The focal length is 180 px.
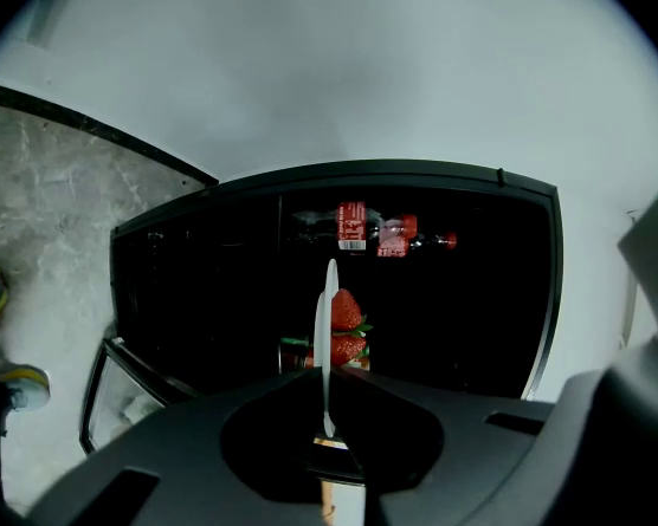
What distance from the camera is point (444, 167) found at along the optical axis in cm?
13.2

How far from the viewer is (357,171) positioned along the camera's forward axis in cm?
14.3

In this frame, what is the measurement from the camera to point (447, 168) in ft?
0.43

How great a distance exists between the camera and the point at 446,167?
132mm
